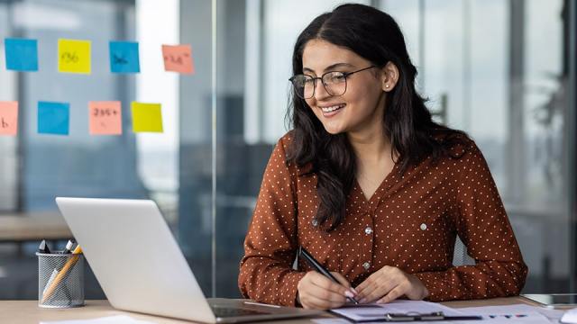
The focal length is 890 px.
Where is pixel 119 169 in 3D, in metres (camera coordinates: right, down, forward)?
(-0.73, 0.03, 3.81)

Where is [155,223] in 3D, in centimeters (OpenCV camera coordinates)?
(-22, 10, 150)

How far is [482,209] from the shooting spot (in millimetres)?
2086

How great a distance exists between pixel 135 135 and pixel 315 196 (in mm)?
1843

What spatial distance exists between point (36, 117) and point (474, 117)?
2022 mm

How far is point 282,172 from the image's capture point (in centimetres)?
213

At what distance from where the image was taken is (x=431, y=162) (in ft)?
7.06

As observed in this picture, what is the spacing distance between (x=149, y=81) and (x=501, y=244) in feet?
6.94

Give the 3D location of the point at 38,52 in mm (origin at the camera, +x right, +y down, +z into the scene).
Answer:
(-1047, -458, 3711)

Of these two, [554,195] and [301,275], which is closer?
[301,275]

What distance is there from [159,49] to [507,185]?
1.79 metres

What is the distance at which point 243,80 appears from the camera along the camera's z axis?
395 cm

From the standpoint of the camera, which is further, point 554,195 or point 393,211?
point 554,195

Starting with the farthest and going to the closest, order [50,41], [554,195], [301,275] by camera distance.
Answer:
[554,195] > [50,41] > [301,275]

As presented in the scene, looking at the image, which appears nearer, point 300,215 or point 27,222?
point 300,215

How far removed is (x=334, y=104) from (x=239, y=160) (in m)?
1.95

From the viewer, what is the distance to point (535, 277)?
14.4ft

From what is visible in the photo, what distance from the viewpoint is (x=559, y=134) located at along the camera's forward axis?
4375 millimetres

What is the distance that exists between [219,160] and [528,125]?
1.55 meters

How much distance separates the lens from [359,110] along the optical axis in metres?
2.07

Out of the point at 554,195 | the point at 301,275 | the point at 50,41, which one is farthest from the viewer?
the point at 554,195

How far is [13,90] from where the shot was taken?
3684 mm

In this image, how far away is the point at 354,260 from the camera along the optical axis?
2.06 m
